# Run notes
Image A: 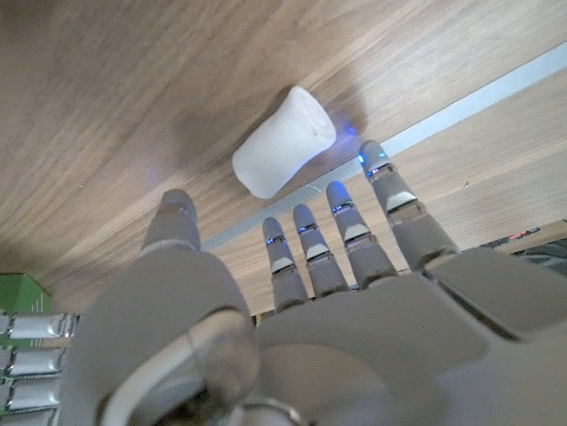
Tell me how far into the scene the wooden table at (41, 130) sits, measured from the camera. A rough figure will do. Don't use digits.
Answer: Fourteen centimetres.
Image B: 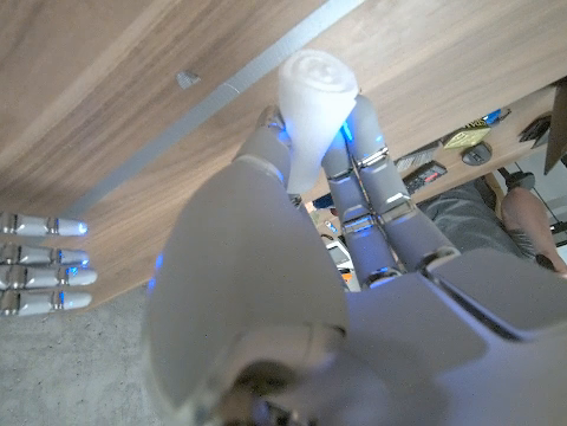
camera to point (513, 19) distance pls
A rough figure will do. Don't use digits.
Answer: Twenty-seven centimetres.
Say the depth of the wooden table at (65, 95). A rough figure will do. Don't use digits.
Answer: Twenty centimetres.
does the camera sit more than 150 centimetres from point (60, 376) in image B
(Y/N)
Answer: N.
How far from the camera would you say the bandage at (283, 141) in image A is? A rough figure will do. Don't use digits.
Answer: Fourteen centimetres.
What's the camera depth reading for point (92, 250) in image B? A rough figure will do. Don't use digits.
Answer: Forty centimetres.
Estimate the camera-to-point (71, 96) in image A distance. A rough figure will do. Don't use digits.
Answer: Thirteen centimetres.
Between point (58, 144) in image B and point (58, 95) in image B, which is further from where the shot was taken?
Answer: Point (58, 144) in image B.
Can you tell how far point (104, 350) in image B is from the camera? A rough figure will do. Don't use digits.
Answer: Ninety-three centimetres.
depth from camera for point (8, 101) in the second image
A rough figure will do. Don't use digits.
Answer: Nineteen centimetres.
